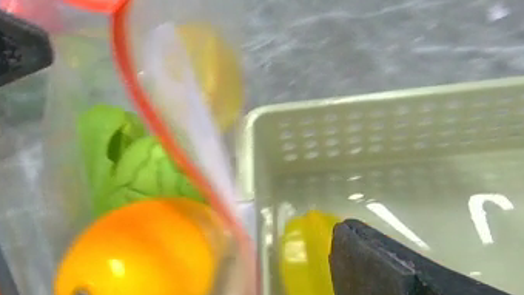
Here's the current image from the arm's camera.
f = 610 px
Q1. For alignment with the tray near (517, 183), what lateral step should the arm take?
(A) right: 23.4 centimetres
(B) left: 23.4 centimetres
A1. A

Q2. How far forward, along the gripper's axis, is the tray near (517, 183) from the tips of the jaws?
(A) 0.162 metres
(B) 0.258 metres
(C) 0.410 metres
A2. A

